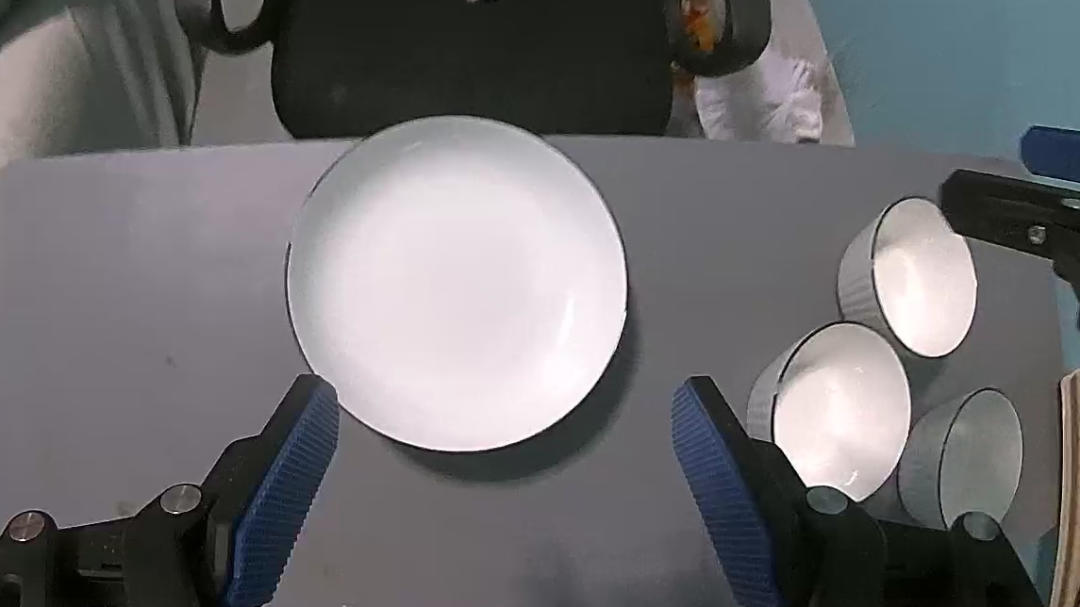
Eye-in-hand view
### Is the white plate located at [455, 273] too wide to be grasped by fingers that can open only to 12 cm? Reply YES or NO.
YES

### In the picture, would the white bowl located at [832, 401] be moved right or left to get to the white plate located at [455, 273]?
Left

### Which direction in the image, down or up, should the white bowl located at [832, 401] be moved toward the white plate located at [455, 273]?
Up

